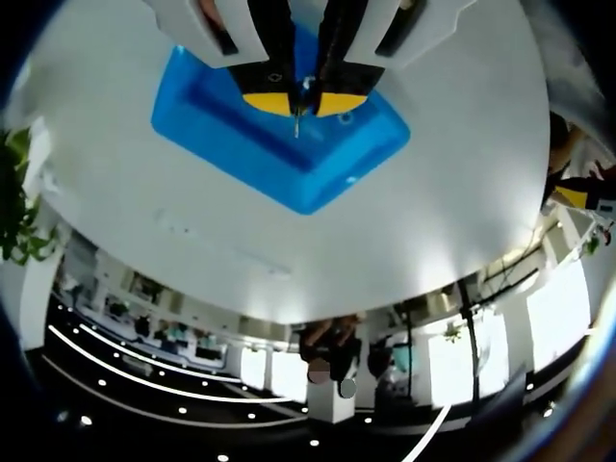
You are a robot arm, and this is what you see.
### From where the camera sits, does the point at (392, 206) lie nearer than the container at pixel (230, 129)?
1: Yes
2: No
2

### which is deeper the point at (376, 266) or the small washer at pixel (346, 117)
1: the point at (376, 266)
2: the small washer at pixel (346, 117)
1

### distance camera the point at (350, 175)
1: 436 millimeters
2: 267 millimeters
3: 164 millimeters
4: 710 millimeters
3

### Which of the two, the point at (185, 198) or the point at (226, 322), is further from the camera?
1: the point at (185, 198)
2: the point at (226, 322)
2

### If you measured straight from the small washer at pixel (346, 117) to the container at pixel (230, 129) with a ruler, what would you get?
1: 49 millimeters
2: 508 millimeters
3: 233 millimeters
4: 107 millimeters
4

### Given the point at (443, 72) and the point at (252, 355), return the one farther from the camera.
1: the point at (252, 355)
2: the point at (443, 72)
1

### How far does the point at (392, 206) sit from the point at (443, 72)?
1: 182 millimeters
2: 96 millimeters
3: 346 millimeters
1

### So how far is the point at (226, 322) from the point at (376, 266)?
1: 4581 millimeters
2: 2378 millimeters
2

